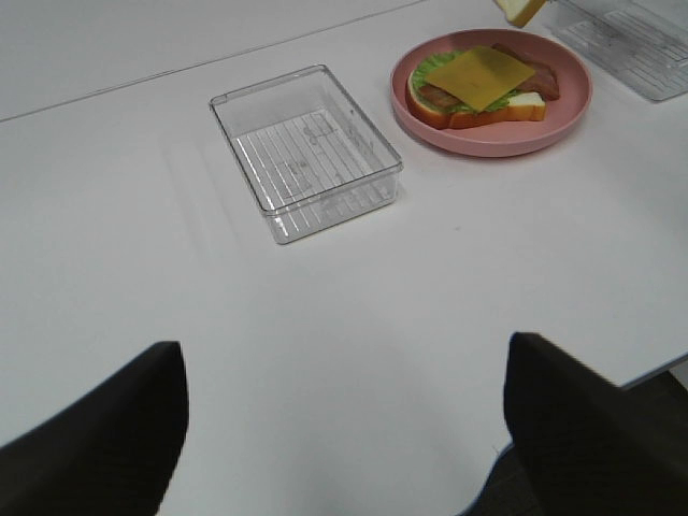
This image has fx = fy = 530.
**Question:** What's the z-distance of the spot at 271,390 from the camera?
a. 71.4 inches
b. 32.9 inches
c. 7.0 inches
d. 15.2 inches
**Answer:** d. 15.2 inches

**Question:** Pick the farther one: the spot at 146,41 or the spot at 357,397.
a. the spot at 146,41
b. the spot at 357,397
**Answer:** a. the spot at 146,41

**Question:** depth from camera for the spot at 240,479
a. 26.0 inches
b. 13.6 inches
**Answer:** b. 13.6 inches

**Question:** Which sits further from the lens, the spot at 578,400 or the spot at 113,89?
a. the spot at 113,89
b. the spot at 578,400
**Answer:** a. the spot at 113,89

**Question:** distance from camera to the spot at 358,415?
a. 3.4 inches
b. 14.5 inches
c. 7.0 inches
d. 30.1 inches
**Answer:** b. 14.5 inches

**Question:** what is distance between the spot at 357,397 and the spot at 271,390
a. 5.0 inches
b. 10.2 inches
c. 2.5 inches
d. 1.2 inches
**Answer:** c. 2.5 inches

